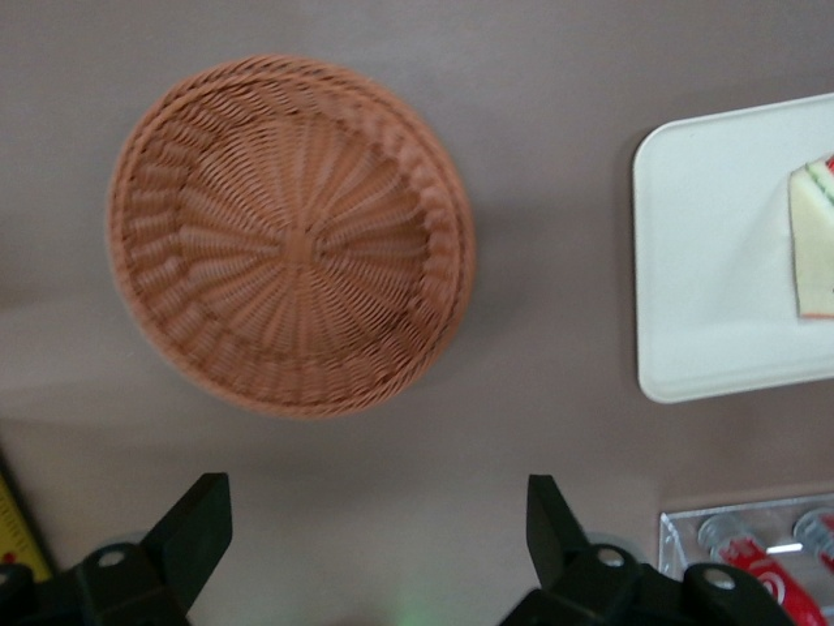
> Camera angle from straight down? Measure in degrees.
20°
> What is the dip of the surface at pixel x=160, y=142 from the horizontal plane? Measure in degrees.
59°
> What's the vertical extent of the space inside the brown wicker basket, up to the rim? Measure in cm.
4.7 cm
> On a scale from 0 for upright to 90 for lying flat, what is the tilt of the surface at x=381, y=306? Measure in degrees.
84°
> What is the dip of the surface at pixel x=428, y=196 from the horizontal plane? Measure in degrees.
59°
